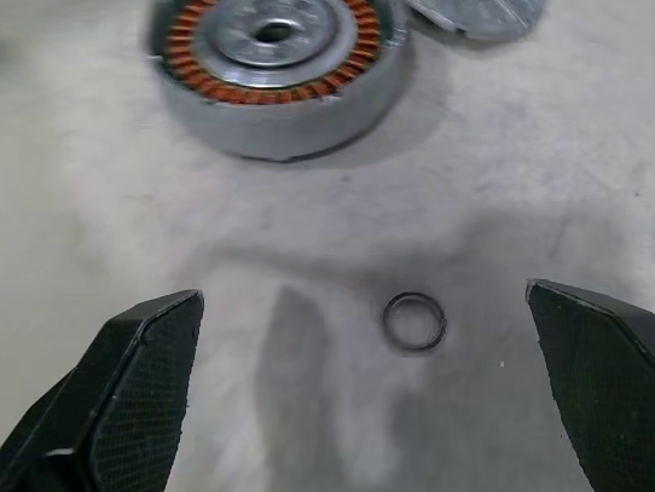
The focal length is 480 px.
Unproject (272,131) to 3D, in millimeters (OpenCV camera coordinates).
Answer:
(-18, -37, 154)

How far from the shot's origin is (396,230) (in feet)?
0.491

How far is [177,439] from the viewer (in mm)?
85

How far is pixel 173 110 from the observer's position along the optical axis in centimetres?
16.7

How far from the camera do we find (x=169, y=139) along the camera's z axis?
0.171 meters

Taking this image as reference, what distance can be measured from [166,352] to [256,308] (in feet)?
0.192

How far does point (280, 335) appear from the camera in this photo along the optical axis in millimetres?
134

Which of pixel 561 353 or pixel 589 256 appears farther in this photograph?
pixel 589 256

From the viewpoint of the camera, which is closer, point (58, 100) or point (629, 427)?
point (629, 427)

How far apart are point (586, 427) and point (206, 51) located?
15.8cm

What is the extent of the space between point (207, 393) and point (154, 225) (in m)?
0.059

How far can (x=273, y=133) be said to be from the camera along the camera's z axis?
6.10 inches

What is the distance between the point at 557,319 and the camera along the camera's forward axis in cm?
8.9

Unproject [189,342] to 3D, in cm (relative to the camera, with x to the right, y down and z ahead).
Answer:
(-2.7, 1.9, 9.2)

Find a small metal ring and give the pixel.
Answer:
(412, 320)

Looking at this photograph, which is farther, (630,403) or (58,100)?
(58,100)

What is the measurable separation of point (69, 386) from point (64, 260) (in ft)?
0.322

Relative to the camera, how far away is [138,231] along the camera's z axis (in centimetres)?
15.2
